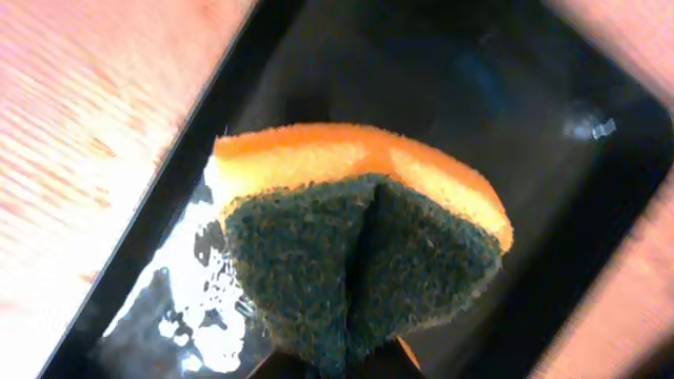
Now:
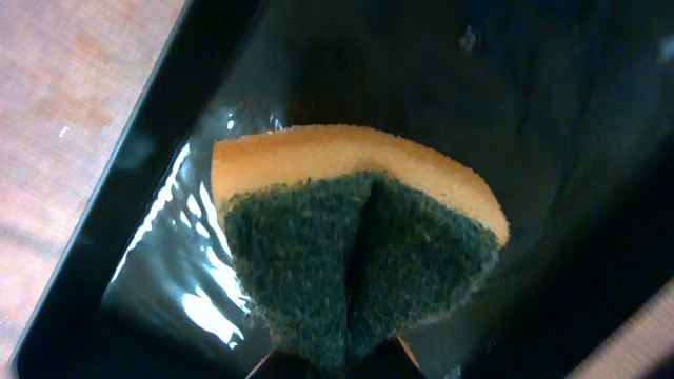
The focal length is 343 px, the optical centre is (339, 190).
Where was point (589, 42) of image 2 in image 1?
[484, 135]
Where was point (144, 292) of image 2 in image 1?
[130, 354]
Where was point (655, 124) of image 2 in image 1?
[546, 193]
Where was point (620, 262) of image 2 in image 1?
[533, 305]
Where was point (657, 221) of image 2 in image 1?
[555, 269]
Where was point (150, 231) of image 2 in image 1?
[139, 297]
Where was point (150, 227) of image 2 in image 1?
[139, 295]
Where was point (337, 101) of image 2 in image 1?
hidden
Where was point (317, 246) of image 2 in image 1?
moved
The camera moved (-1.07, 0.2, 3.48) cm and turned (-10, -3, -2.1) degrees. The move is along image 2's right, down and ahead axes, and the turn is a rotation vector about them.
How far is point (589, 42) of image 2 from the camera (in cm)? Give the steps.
In image 1: (484, 135)
Lens distortion: small
Without the rotation = (484, 135) rotated by (10, 3, 2.1) degrees = (516, 75)
Parallax in x = 516 - 589 = -73 px
Pixels from centre = 516 - 339 = 177 px
Depth = (focal length × move right - pixels from centre × move ahead) / parallax = (343 × (-1.07) - 177 × 3.48) / (-73) = (-367.01 - 615.96) / (-73) = -982.97 / (-73) = 13.5 cm
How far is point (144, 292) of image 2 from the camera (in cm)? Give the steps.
In image 1: (130, 354)
Lens distortion: small
Without the rotation = (130, 354) rotated by (10, 3, 2.1) degrees = (161, 275)
Parallax in x = 161 - 144 = 17 px
Pixels from centre = 161 - 339 = -178 px
Depth = (focal length × move right - pixels from centre × move ahead) / parallax = (343 × (-1.07) - (-178) × 3.48) / 17 = (-367.01 - (-619.44)) / 17 = 252.43 / 17 = 14.8 cm
